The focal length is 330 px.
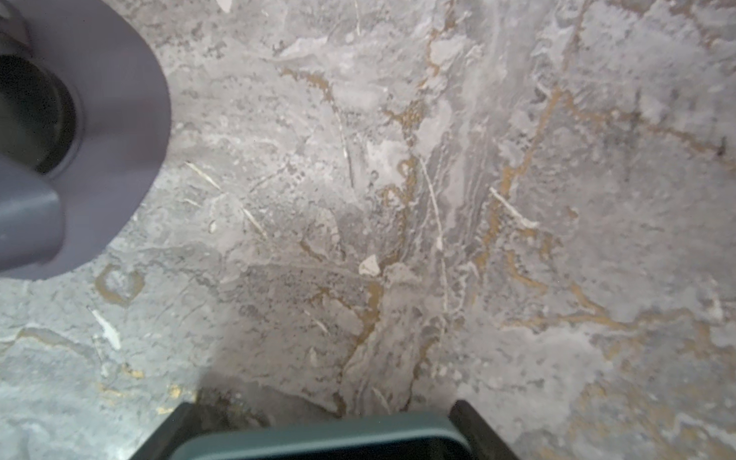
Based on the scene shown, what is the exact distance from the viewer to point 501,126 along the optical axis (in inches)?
4.17

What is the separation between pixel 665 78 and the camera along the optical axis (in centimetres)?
11.3

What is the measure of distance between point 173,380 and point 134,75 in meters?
0.086

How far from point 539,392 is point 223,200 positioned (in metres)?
0.107

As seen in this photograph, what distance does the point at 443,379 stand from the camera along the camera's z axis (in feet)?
0.335

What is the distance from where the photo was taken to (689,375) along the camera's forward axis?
112 millimetres

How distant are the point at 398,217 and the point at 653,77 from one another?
8.5 centimetres

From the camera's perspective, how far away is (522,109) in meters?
0.107

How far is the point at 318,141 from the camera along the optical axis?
0.098m

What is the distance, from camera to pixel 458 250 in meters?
0.103

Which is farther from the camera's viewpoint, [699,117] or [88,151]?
[699,117]

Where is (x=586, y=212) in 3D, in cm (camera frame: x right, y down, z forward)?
(6.3, -0.5, 10.9)

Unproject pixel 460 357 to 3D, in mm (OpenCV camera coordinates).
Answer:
(26, 35, 103)

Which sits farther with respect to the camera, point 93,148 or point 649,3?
point 649,3

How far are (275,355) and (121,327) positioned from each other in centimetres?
4.7

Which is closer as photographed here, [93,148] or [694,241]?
[93,148]

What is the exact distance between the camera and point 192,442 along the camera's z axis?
0.072m

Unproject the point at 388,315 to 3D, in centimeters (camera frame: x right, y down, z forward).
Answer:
(0.5, 2.4, 10.0)

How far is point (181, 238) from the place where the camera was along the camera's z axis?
0.303 ft

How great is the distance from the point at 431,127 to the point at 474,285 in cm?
4.6

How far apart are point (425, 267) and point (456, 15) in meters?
0.071
